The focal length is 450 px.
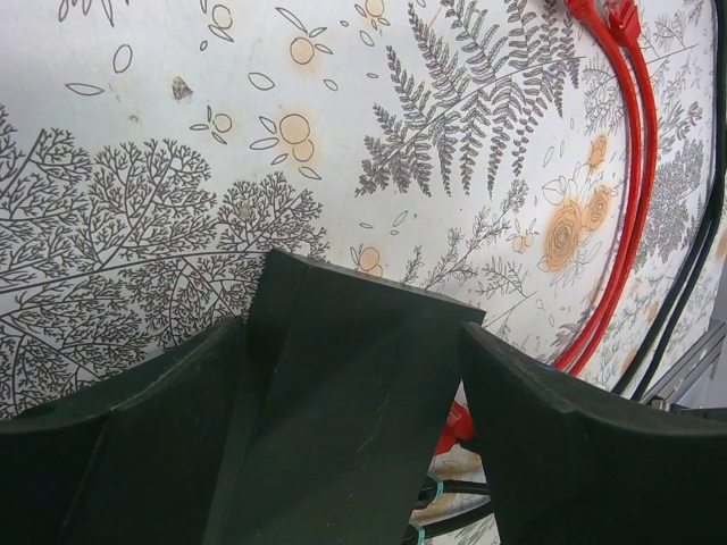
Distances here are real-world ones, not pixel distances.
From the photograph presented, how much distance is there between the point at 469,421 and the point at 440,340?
0.07 m

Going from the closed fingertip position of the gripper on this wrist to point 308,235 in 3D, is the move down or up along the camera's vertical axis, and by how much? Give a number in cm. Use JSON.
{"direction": "up", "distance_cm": 3.3}

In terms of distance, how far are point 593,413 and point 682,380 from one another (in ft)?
2.00

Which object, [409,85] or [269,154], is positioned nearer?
[269,154]

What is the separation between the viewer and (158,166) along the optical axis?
125mm

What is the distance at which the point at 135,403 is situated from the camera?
78 millimetres

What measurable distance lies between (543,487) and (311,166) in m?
0.12

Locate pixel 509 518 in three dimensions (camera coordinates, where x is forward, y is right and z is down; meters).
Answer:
(0.101, 0.035, 0.055)

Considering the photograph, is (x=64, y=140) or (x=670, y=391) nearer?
(x=64, y=140)

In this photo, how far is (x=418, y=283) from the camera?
0.666 feet

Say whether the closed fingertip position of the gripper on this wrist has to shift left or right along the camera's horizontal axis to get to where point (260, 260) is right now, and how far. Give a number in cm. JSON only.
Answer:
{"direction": "left", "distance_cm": 3.1}

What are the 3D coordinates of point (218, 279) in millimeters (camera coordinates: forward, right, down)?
(144, -44, 1)

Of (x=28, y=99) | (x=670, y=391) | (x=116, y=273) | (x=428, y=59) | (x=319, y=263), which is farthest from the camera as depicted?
(x=670, y=391)

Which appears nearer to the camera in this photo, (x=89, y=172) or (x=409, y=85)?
(x=89, y=172)

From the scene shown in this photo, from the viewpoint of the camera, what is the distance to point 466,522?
0.925 feet

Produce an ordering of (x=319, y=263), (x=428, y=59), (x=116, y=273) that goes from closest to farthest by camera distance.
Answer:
(x=116, y=273)
(x=319, y=263)
(x=428, y=59)

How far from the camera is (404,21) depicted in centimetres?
16.1

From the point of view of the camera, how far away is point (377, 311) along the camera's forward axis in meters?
0.15

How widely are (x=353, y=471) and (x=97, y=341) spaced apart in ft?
0.34

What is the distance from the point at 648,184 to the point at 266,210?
293 millimetres

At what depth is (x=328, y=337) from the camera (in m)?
0.14

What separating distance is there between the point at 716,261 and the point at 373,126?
52.7 centimetres

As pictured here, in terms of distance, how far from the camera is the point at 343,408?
15.6 centimetres

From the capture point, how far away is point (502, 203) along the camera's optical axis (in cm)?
22.6

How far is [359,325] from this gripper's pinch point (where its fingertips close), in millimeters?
4

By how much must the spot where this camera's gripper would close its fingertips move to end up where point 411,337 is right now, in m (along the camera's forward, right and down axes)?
(0.020, 0.023, 0.005)

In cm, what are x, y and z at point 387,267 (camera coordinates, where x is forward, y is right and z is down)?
(18.9, 1.4, -0.4)
